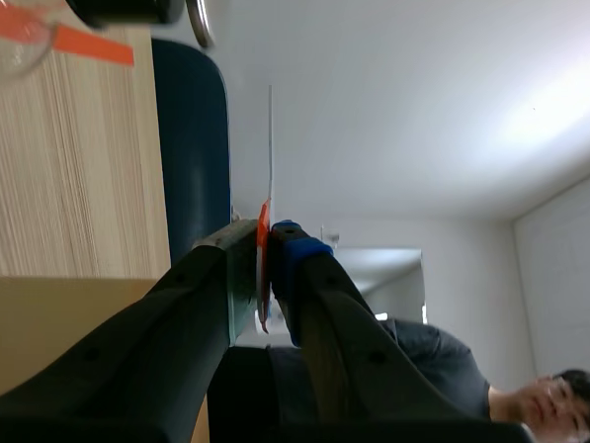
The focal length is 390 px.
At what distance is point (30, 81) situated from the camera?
263 millimetres

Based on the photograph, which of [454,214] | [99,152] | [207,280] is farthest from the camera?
[454,214]

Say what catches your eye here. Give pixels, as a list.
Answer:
- person [541, 406]

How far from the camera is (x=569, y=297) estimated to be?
219.7 cm

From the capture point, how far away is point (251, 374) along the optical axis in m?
1.221

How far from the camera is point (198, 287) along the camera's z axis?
0.284 feet

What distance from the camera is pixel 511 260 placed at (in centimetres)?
266.5

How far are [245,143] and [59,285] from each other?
67.73 inches

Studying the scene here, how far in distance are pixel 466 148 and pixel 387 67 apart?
28.72 inches

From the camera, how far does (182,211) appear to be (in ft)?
1.939

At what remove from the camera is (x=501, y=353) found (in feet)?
8.254

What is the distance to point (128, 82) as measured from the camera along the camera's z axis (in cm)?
41.8

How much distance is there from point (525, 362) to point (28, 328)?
2.981m

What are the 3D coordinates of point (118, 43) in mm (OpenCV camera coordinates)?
(-178, -179, 391)

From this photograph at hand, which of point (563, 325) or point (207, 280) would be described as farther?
point (563, 325)

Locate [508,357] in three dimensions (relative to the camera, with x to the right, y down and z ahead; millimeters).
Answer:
(1422, 907, 2508)

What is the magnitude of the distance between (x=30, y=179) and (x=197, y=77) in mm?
333

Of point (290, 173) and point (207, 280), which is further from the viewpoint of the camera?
point (290, 173)
